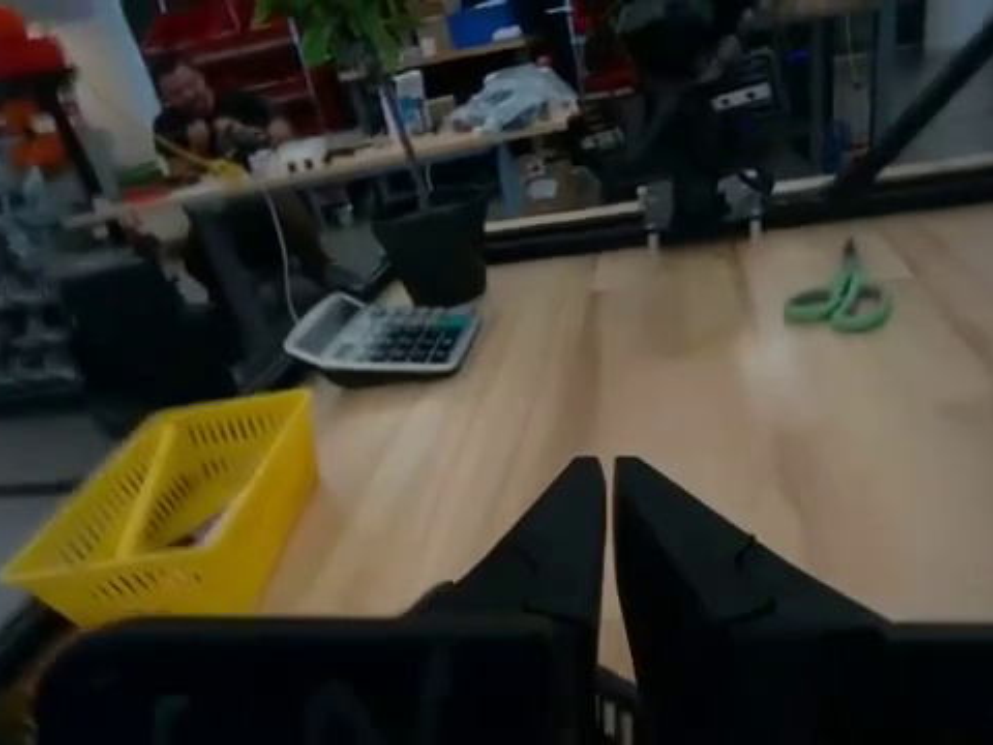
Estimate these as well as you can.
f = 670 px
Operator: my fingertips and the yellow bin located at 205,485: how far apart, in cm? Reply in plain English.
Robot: The yellow bin located at 205,485 is 42.0 centimetres away.
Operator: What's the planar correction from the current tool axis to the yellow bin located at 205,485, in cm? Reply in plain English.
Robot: It's 24.7 centimetres left and 16.4 centimetres down.
